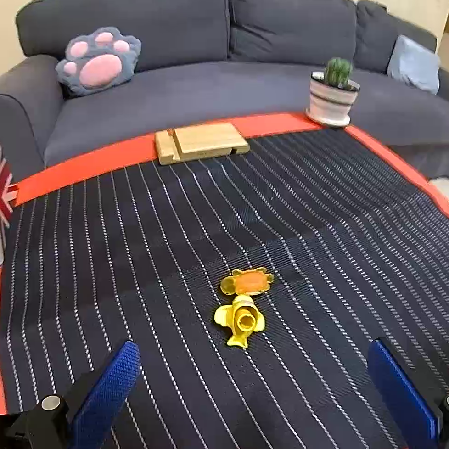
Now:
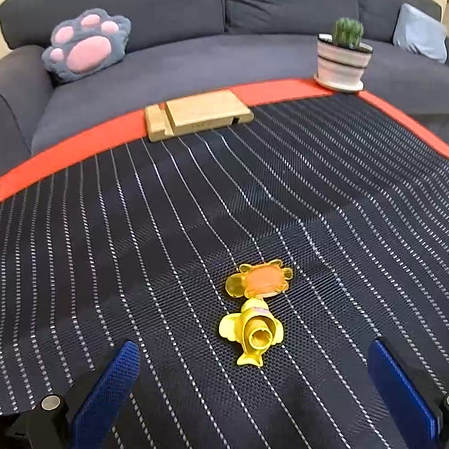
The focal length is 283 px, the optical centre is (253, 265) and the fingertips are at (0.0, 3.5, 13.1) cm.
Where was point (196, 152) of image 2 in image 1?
[199, 177]
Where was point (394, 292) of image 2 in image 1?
[359, 299]
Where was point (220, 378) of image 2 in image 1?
[213, 355]
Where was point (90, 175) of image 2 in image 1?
[107, 189]
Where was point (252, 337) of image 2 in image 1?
[240, 322]
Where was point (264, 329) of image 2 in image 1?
[249, 316]
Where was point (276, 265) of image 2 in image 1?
[261, 271]
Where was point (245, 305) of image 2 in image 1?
[235, 299]
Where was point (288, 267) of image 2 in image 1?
[270, 273]
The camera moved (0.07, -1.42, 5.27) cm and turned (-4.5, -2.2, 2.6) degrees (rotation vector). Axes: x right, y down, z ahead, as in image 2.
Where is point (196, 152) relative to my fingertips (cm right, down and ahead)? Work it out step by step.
Match in image 1: (199, 177)
Lens distortion: too large to triangulate
Depth ≈ 27.9 cm
Right of the camera ≈ -6.0 cm
Down from the camera ≈ -11.9 cm
Offset = (right, down, depth) - fingertips = (-6.0, -11.9, 27.9) - (0.0, 3.5, 13.1) = (-6.0, -15.4, 14.8) cm
If I closed now, would that point be between the fingertips? no
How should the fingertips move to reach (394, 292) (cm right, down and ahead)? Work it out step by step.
Match in image 1: (359, 299)
Lens distortion: too large to triangulate
Depth ≈ 19.6 cm
Right of the camera ≈ 10.8 cm
Down from the camera ≈ 2.1 cm
Offset = (right, down, depth) - fingertips = (10.8, 2.1, 19.6) - (0.0, 3.5, 13.1) = (10.8, -1.4, 6.5) cm
If I closed now, would that point be between the fingertips? no
